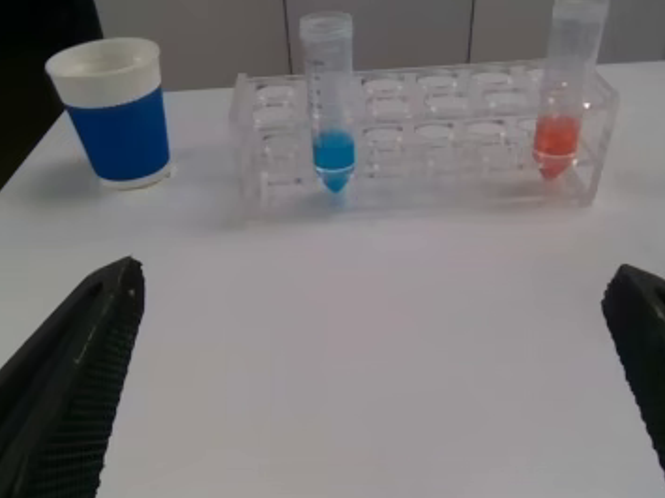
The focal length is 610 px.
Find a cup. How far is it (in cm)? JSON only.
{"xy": [122, 156], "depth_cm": 44.1}
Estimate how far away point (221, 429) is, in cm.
28.7
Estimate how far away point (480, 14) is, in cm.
128.4
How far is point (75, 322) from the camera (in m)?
0.097
